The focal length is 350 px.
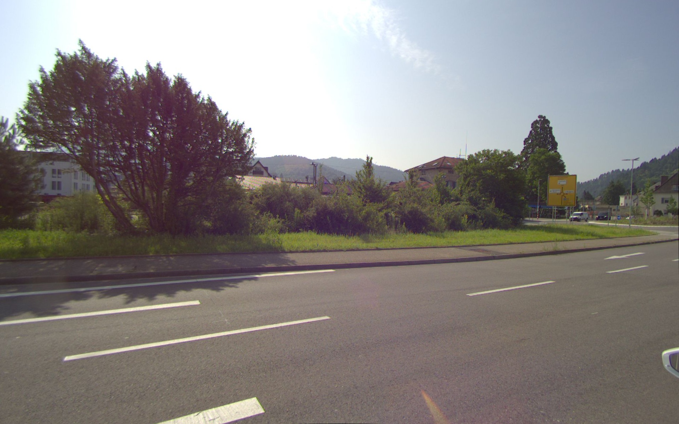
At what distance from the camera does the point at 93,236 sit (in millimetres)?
10609

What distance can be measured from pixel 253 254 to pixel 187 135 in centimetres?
512

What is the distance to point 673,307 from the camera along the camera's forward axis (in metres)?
5.84

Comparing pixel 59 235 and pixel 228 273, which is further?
pixel 59 235

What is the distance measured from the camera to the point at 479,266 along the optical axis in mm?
9919

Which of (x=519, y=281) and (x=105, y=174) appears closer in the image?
(x=519, y=281)

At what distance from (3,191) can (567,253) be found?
21.0 m

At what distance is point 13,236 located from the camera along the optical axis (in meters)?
9.78

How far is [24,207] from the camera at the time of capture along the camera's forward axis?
12.3 meters

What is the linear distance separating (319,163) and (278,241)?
469 inches

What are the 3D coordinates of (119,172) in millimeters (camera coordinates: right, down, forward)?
(-7577, -1382, 11867)

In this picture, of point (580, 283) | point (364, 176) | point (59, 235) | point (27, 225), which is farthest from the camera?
point (364, 176)

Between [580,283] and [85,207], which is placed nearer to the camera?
[580,283]

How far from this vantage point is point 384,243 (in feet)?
43.1

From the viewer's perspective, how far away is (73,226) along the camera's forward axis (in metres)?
12.0

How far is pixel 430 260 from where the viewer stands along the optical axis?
1117 cm

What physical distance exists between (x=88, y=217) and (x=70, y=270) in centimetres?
713

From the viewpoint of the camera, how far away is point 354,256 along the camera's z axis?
10466mm

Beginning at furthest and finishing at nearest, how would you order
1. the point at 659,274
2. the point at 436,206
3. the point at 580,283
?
the point at 436,206
the point at 659,274
the point at 580,283

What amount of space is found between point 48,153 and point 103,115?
1973mm

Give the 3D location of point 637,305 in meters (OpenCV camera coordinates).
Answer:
(5.09, 1.51, 6.01)

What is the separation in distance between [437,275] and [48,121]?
12.2m

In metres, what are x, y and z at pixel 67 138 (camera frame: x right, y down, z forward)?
(-8.65, -2.31, 10.97)
